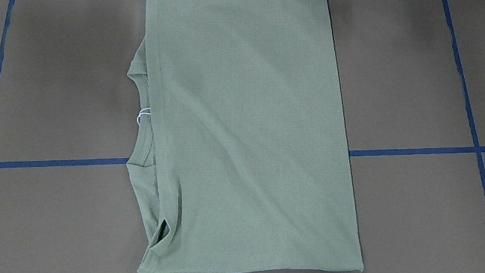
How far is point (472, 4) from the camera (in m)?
0.980
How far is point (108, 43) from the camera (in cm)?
91.0
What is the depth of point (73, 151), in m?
0.822
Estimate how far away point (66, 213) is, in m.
0.783
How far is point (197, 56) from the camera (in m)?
0.894
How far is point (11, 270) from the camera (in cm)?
75.0
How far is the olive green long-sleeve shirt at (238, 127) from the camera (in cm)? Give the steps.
Endpoints: (131, 135), (345, 119)
Physical size ~ 35.0 cm
Apparent size = sqrt((345 - 131)**2 + (135 - 119)**2) = 215 px
Focal length ~ 520 px
Depth = focal length * physical size / apparent size = 520 * 35.0 / 215 = 84.7 cm
